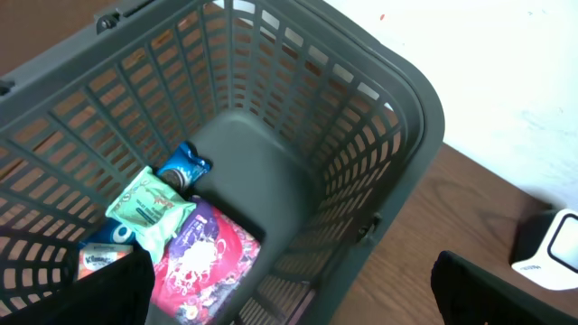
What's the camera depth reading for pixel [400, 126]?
298 millimeters

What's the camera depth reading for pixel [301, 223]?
462 millimeters

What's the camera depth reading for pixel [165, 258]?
357 millimeters

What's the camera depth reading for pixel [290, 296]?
256 millimeters

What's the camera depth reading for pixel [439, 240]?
525 millimeters

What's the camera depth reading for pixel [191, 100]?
414 millimeters

